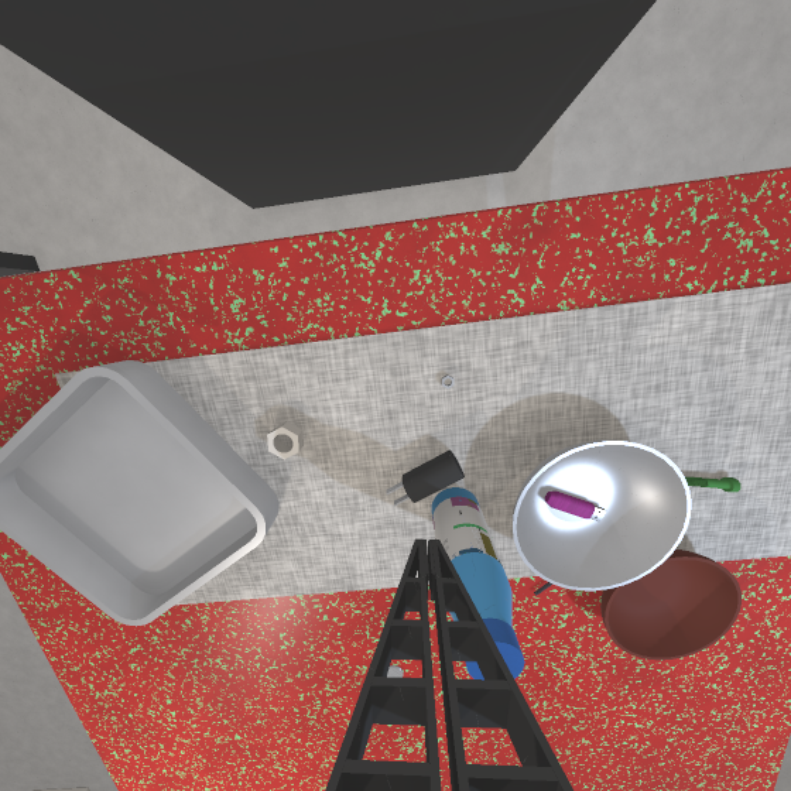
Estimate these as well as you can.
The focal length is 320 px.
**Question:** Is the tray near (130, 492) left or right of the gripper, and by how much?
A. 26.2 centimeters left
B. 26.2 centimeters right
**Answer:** A. 26.2 centimeters left

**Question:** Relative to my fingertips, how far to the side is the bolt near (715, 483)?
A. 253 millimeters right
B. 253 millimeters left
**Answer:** A. 253 millimeters right

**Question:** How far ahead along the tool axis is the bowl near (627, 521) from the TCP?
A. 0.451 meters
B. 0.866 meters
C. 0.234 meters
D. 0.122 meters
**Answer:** D. 0.122 meters

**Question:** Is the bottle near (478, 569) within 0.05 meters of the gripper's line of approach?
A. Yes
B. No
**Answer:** B. No

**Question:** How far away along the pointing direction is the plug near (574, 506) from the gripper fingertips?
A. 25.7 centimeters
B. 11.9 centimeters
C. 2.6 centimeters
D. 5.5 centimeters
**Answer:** B. 11.9 centimeters

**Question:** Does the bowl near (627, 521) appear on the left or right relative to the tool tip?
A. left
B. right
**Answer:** B. right

